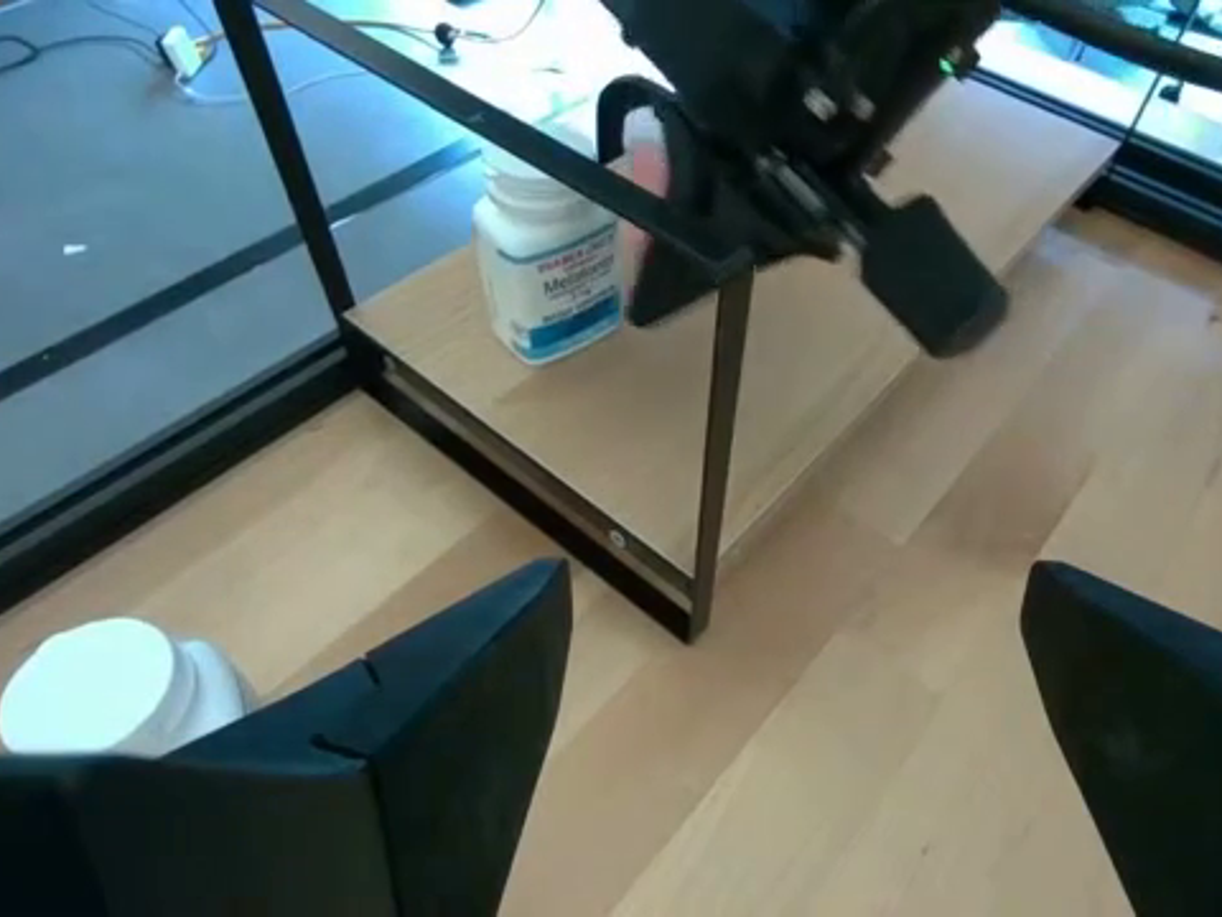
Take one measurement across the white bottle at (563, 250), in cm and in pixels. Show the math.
True size ~ 5.5 cm
Endpoints: (480, 258), (617, 245)
Size in pixels = sqrt((617 - 480)**2 + (258 - 245)**2) = 138 px
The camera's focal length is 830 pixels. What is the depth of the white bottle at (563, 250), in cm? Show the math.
Depth = focal length * true size / size in pixels = 830 * 5.5 / 138 = 33.1 cm
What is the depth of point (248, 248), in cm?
165.7
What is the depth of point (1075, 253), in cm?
49.6
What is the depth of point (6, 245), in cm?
160.7
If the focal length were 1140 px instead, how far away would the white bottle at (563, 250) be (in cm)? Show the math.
Depth = focal length * true size / size in pixels = 1140 * 5.5 / 138 = 45.4 cm
